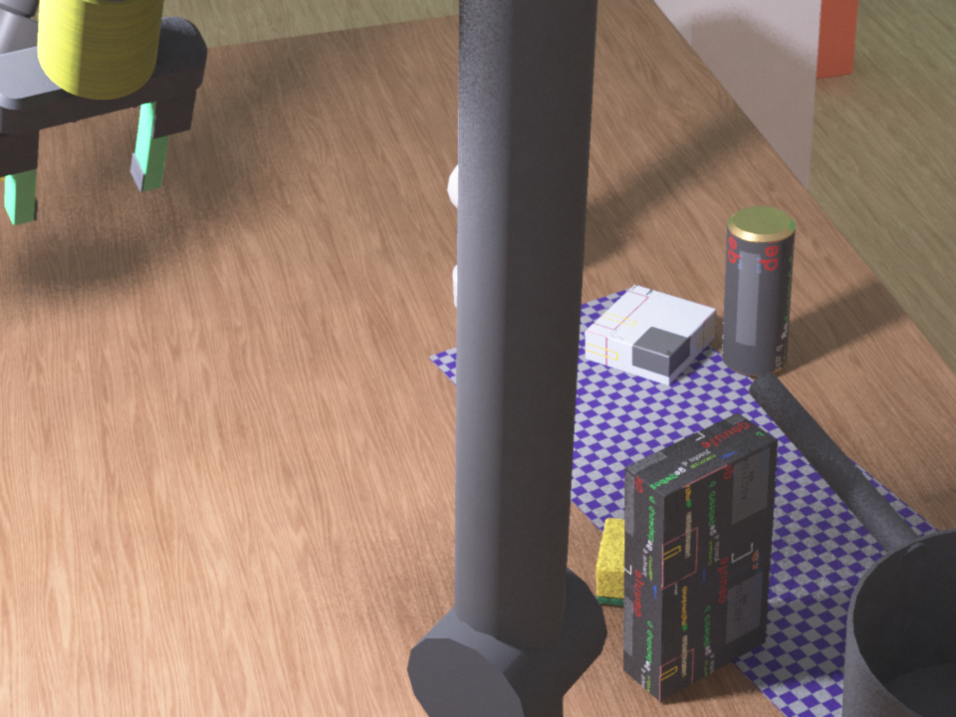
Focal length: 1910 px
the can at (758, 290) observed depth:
150 cm
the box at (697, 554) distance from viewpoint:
120 cm
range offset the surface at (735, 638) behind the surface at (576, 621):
21 cm
